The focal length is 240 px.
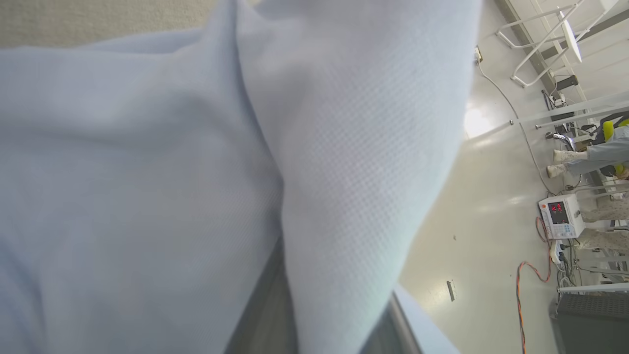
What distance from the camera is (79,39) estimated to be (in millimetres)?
141

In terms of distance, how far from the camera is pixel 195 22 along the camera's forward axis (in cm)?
18.9

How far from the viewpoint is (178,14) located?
186 mm

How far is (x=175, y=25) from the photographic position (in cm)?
18.1

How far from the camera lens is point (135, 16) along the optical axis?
16.5 centimetres
